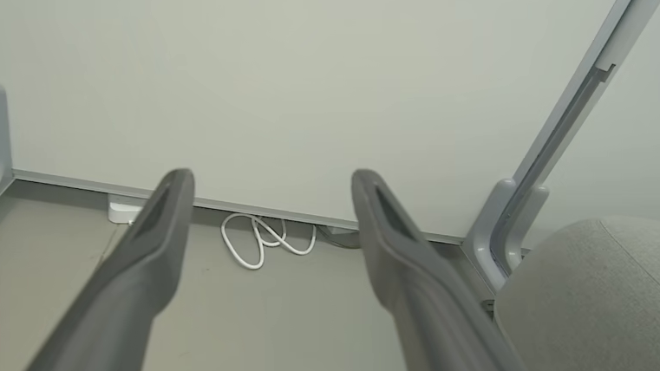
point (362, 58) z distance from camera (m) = 0.683
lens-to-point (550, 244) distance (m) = 0.653
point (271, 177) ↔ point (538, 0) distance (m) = 0.534
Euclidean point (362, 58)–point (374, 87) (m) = 0.058
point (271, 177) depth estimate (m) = 0.788
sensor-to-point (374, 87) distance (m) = 0.718
